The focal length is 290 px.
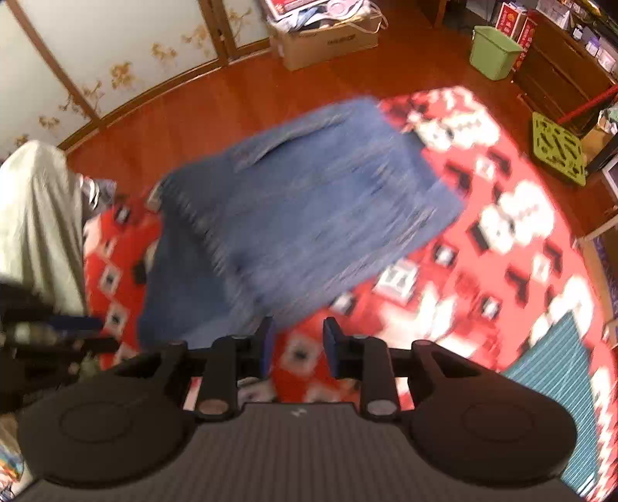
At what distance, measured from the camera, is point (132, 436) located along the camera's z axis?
4.0 centimetres

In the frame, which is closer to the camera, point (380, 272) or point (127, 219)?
point (380, 272)

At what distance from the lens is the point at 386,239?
0.23m

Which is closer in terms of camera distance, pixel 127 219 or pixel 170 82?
pixel 127 219

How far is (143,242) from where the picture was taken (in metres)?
0.27

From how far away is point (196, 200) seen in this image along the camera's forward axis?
24.5 cm

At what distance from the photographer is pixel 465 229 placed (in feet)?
0.83

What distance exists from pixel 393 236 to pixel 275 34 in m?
1.19

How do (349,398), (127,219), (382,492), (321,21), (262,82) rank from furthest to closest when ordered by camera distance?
(262,82), (321,21), (127,219), (349,398), (382,492)

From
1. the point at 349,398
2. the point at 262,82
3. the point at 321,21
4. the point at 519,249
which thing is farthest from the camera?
the point at 262,82

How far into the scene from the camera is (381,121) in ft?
0.87

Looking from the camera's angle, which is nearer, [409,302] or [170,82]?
[409,302]

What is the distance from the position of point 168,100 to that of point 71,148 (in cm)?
65.9

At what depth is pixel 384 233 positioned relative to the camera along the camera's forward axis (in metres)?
0.23

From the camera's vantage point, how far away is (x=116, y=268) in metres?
0.27

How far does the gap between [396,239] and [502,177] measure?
18.1 cm

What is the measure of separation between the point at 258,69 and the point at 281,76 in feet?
0.45

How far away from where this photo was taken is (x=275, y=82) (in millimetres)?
1056

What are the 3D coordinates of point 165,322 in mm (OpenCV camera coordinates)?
(-118, 61, 231)

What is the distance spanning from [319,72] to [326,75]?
38mm

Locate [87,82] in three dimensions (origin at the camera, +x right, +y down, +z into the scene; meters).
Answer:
(-1.000, -0.811, 0.893)

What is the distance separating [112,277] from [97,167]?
116.1cm

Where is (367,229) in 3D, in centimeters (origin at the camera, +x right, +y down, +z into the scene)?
(5.6, -2.0, 22.9)
